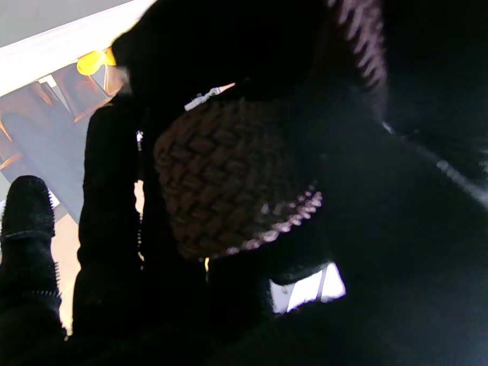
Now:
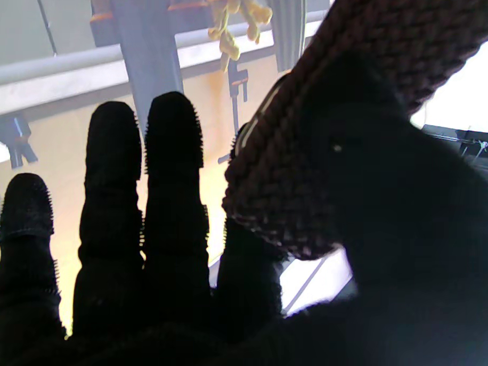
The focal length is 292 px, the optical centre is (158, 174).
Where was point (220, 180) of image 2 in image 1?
hidden
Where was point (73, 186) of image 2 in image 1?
hidden
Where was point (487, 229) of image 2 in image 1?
on the gripper
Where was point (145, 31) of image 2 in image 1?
[56, 151]
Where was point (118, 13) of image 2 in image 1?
[23, 148]
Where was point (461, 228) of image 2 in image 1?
on the gripper
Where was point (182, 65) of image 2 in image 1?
hidden
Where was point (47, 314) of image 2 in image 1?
on the gripper
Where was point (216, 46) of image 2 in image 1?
hidden
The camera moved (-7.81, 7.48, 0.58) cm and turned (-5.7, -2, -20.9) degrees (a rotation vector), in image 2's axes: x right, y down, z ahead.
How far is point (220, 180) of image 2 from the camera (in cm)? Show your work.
Match in image 1: hidden, so can't triangulate
Estimated depth ≈ 52.1 cm
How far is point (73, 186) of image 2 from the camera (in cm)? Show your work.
Match in image 1: hidden, so can't triangulate
Estimated depth ≈ 36.4 cm
